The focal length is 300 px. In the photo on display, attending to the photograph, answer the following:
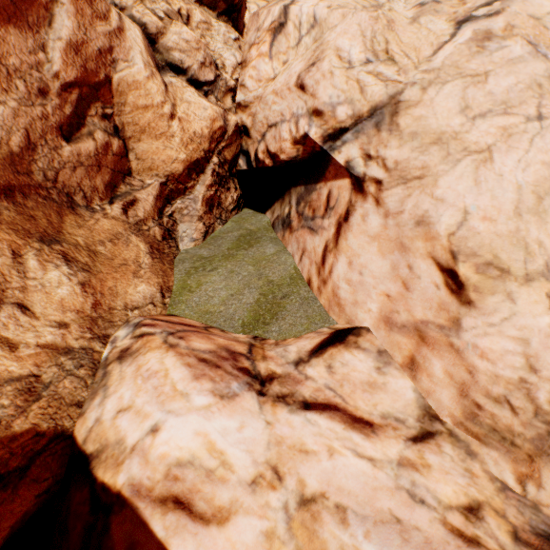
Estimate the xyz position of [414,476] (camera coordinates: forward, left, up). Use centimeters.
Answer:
(593, -271, -389)

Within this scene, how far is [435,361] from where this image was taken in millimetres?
6970

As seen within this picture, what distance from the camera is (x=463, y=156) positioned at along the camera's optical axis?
716 cm

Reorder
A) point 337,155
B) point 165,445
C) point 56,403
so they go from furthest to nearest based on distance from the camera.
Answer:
1. point 337,155
2. point 56,403
3. point 165,445

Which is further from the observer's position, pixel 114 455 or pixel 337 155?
pixel 337 155

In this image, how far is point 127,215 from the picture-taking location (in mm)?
10149

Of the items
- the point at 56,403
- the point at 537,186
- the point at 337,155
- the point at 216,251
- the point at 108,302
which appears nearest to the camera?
the point at 56,403

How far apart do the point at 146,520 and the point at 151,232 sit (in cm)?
855

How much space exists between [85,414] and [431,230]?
8.66 m

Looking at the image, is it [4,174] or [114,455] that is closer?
[114,455]

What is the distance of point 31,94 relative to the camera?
673 centimetres

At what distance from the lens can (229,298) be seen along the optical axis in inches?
422

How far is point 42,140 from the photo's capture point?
7126mm

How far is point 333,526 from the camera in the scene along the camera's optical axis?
532 cm

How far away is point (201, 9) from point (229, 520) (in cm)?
1600

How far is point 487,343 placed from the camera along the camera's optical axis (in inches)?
243

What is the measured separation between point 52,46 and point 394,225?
9043 millimetres

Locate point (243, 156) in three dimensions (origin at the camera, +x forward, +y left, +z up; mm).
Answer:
(13802, 1439, 5422)

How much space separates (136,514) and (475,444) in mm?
6423

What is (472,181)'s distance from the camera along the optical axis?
273 inches

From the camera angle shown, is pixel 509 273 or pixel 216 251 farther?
pixel 216 251

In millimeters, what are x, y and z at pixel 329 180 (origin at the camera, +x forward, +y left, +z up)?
(10388, -1898, 3282)

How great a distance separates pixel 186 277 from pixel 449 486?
31.5 ft
